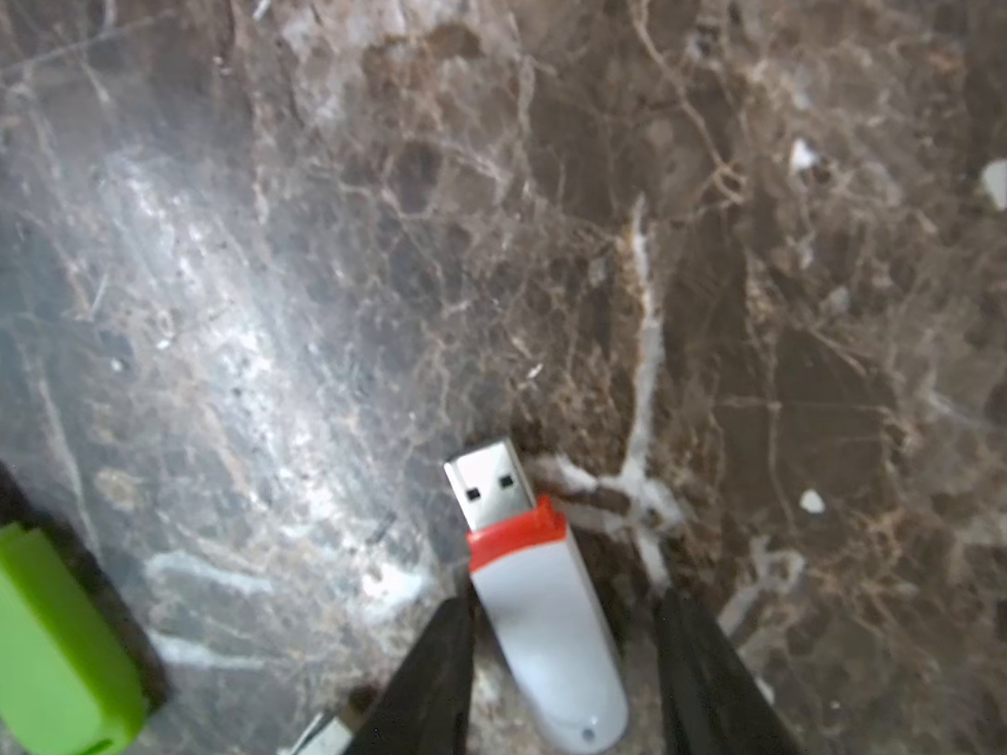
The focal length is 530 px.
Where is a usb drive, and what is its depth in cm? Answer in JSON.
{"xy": [540, 628], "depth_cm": 9.0}
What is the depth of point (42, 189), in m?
0.089
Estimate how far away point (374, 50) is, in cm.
8.4
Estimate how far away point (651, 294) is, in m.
0.088
